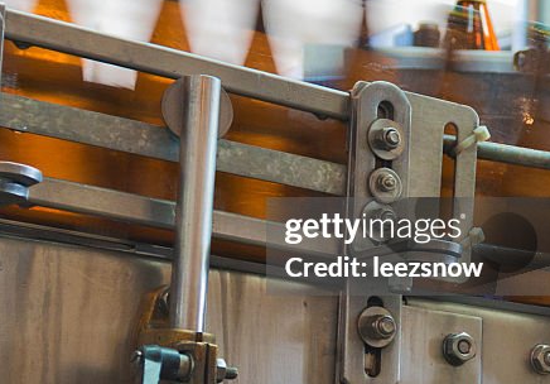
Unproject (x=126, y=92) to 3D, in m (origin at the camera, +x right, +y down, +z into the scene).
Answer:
(-0.09, -0.06, 0.88)

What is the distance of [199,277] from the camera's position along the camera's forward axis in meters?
0.81

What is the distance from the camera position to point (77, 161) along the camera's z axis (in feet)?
2.83

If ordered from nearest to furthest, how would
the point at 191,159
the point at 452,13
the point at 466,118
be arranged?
the point at 191,159 < the point at 466,118 < the point at 452,13

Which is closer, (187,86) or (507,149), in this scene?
(187,86)

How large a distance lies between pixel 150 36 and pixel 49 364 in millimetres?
314

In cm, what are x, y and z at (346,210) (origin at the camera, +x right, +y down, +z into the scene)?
(4, 1, 91)

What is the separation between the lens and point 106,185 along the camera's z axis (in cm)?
88

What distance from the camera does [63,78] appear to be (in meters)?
0.86

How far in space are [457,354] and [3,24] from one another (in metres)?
0.37

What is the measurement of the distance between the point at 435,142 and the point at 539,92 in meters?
0.19

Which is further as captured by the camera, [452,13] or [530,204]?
[452,13]

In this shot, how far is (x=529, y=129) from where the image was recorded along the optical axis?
3.63 ft

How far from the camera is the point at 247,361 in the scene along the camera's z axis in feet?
2.89

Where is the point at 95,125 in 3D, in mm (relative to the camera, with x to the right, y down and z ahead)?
(-101, -37, 820)

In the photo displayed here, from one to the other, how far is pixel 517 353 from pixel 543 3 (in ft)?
2.38

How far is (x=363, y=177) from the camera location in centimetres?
92

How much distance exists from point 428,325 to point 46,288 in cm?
27

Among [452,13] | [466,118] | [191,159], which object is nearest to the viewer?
[191,159]

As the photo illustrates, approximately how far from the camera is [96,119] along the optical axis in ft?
2.69

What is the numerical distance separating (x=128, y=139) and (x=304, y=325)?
0.17 m

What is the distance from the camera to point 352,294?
3.03 feet

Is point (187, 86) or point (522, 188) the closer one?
point (187, 86)
